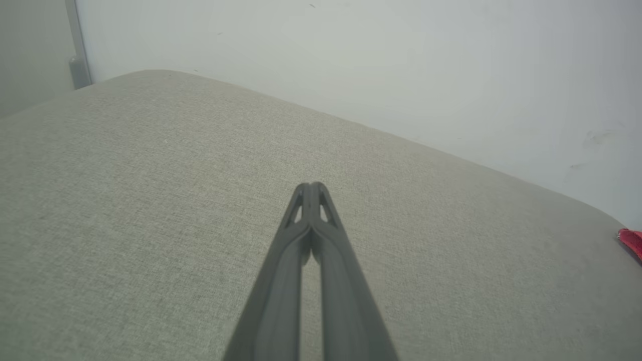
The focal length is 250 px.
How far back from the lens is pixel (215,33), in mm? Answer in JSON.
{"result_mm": 613}
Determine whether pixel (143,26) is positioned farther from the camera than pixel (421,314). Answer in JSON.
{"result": true}
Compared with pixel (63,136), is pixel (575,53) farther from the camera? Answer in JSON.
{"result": true}
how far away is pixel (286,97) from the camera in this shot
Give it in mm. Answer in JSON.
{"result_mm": 683}
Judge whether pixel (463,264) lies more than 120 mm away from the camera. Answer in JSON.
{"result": true}
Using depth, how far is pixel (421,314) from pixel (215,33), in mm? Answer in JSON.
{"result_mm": 722}
